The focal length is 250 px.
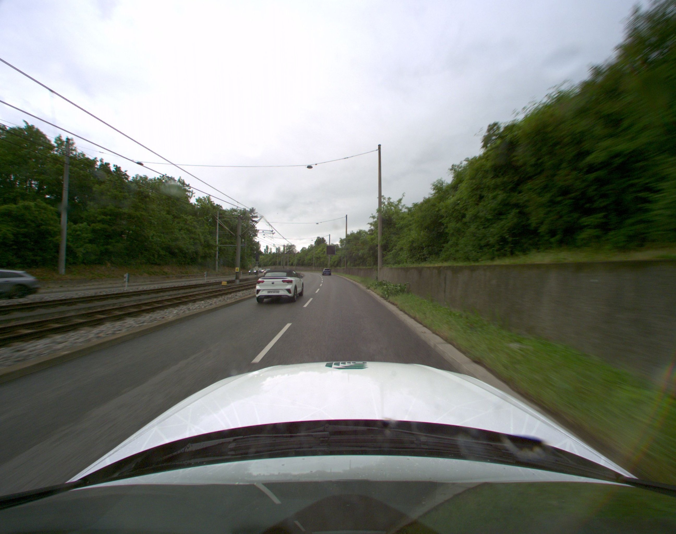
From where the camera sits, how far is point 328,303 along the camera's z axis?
35.7ft

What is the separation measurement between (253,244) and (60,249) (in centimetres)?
5779

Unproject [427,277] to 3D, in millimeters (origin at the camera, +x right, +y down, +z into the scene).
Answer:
(3254, 465, 9728)

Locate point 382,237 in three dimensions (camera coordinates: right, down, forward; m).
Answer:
(3.25, -2.23, 20.68)

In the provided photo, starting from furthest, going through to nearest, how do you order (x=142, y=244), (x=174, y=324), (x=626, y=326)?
(x=142, y=244), (x=174, y=324), (x=626, y=326)

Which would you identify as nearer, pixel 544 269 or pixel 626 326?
pixel 626 326

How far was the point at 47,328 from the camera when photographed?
5.90 meters

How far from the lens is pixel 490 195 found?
24.2ft

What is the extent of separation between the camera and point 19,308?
9.58m

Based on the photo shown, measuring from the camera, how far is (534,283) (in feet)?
15.0

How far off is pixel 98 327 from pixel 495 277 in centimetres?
1006

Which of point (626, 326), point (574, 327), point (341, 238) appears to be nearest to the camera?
point (626, 326)

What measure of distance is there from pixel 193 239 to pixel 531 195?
44878 millimetres

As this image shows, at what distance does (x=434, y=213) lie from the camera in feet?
35.6

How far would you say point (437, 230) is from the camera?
11.4 meters

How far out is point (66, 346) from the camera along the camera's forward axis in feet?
15.6

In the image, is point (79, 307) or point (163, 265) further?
point (163, 265)

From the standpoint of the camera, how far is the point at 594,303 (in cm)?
350

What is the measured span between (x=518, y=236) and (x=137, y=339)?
10.7 m

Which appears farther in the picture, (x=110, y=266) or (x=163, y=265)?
(x=163, y=265)

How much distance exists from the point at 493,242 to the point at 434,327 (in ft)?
12.8

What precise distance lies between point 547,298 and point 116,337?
8406 mm

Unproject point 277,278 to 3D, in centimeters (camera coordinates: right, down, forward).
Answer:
(-271, 53, 1052)
